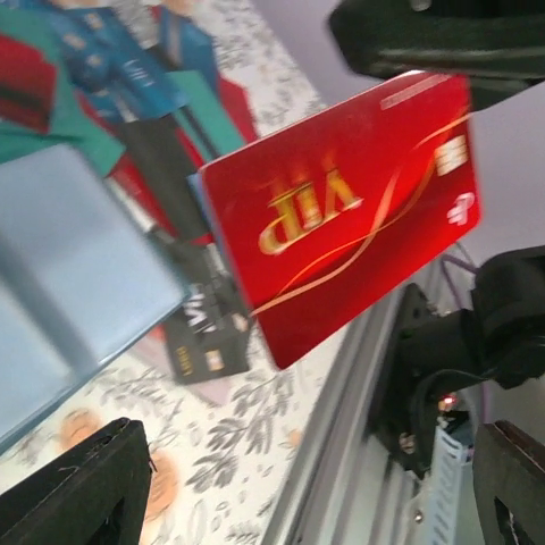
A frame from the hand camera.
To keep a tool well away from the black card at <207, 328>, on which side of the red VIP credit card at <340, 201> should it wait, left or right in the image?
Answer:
right
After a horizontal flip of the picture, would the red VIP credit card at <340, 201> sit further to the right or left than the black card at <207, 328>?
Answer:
left
